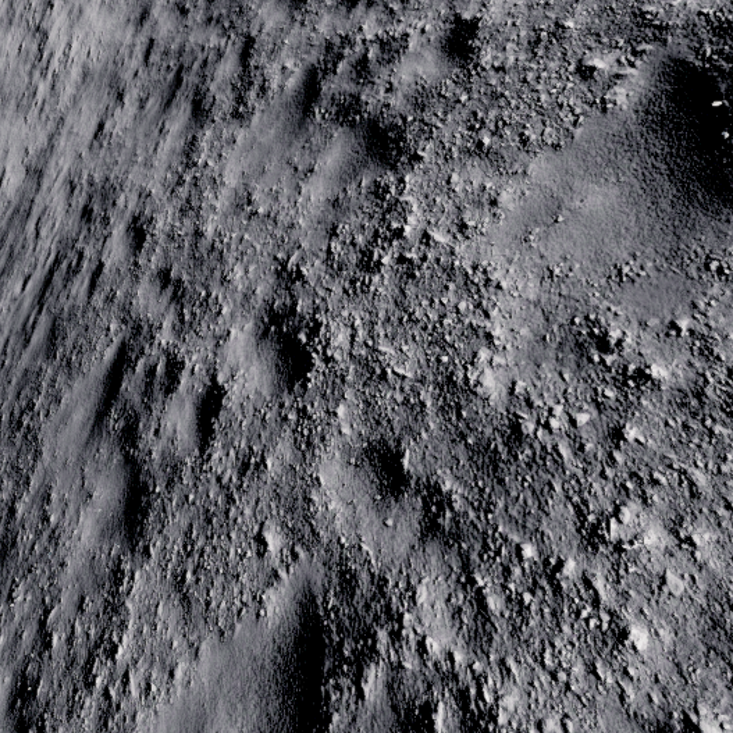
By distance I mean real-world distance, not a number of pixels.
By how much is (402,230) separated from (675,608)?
2.93 metres

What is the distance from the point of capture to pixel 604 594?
80.5 inches

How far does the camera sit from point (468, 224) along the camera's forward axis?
329 cm

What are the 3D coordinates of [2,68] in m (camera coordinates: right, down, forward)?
(-11.39, -9.29, 13.84)

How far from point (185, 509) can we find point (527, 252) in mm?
3355

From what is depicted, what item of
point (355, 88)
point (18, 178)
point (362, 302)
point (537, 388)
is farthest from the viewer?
point (18, 178)

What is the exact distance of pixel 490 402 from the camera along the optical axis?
268 cm

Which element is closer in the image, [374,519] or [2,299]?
[374,519]

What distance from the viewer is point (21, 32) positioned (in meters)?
13.9

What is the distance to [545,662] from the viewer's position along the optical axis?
2063 millimetres

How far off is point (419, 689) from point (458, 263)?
2.60 meters

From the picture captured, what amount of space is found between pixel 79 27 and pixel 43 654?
1488 cm

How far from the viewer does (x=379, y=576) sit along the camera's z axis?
104 inches

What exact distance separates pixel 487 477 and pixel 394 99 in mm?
3729

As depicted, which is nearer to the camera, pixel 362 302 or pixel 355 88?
pixel 362 302

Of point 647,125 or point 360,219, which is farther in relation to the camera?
point 360,219

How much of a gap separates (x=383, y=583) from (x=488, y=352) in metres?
1.53

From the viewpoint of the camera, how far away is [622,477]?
2.18 m

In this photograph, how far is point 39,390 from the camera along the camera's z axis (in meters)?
6.31

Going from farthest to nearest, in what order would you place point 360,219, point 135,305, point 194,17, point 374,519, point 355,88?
point 194,17 > point 135,305 > point 355,88 > point 360,219 > point 374,519

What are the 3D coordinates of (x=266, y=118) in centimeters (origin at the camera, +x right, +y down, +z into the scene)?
(-126, -311, 562)

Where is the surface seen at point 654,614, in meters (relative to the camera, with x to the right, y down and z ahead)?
(1.24, 1.07, 1.93)

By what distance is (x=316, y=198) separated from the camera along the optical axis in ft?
14.5
